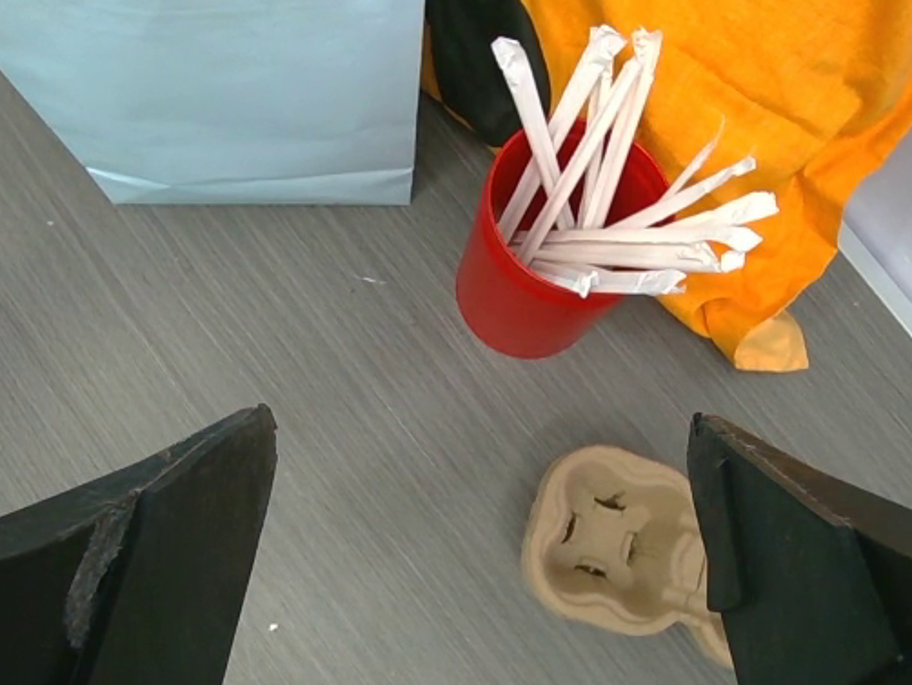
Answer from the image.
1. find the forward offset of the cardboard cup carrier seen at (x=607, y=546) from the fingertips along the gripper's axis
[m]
0.118 meters in the pointing direction.
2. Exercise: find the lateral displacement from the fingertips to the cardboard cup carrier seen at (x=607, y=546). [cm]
About 7.9 centimeters right.
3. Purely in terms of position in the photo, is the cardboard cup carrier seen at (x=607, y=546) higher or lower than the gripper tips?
In the photo, the cardboard cup carrier seen at (x=607, y=546) appears lower than the gripper tips.
